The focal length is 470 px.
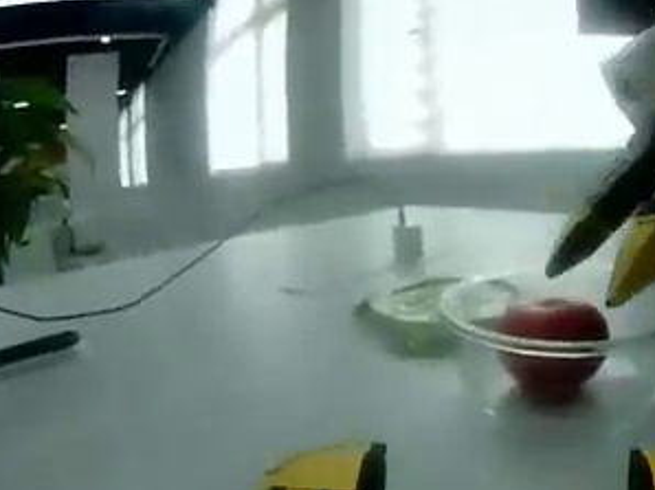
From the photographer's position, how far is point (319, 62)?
2710 millimetres

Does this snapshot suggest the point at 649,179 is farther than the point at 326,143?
No

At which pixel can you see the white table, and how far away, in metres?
[212,385], 0.360 metres

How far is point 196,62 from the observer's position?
4594 millimetres

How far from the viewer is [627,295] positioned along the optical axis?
21.0 cm

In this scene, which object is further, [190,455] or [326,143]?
[326,143]

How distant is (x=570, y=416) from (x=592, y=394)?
32mm

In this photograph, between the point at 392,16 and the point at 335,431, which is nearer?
the point at 335,431

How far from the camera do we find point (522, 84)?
1626 millimetres

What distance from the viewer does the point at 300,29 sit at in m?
2.874

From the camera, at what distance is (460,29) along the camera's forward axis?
1832 millimetres

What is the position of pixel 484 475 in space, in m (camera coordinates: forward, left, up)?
(0.204, -0.072, -0.117)

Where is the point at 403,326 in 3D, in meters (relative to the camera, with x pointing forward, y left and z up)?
(0.398, -0.065, -0.071)

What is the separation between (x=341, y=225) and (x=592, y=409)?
1026 millimetres

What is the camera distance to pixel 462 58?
184.8 cm

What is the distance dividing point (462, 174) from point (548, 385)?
1788 millimetres

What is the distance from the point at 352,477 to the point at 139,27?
5.645 m

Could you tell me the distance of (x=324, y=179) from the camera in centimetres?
277.8
